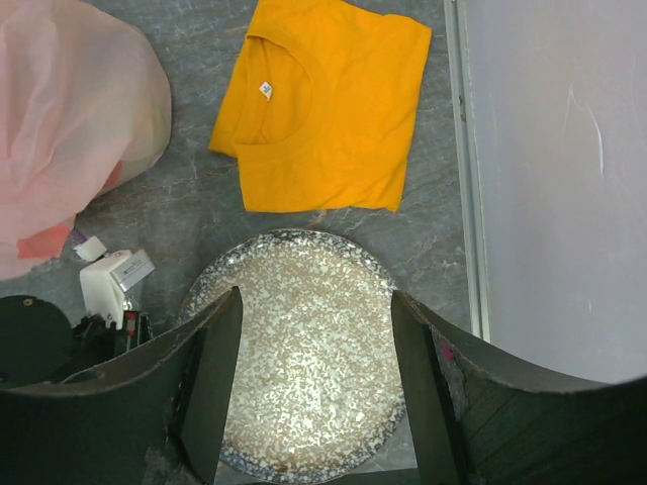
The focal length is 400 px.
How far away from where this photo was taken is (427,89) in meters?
0.515

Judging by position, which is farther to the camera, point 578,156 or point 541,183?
point 541,183

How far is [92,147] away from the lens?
0.293 m

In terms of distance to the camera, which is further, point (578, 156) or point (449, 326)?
point (578, 156)

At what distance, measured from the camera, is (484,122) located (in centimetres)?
51.1

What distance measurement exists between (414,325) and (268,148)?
1.245 ft

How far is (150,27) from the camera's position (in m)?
0.483

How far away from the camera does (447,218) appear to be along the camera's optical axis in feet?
1.626

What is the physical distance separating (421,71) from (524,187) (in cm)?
19.4

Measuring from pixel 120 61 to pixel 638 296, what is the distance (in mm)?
491

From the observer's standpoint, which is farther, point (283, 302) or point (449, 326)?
point (283, 302)

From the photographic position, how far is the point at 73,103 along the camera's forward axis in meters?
0.298

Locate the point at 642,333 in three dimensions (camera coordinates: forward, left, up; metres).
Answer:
(0.302, -0.248, -0.070)

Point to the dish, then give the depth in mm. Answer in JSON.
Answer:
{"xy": [304, 304], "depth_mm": 462}

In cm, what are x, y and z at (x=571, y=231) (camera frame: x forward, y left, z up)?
(37.2, -23.7, 1.1)

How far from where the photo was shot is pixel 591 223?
13.69 inches

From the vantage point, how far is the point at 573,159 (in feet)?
1.205

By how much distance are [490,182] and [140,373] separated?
50.2 cm
